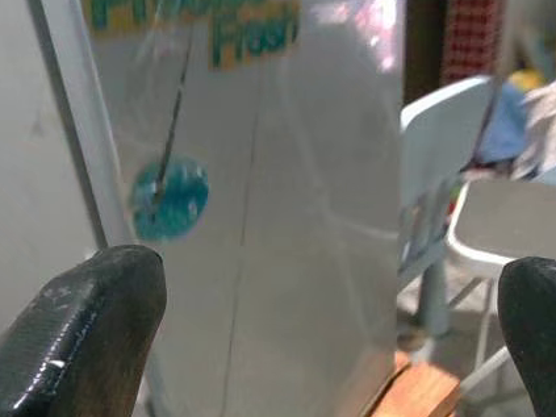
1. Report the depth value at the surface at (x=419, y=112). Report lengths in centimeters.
84.7
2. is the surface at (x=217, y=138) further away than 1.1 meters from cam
No.
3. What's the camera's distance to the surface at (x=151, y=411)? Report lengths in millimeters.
490
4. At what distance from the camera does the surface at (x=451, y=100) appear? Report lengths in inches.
36.9
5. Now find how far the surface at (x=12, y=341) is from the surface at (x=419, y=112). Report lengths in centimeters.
83.8
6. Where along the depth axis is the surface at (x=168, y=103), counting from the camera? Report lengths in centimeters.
41.5
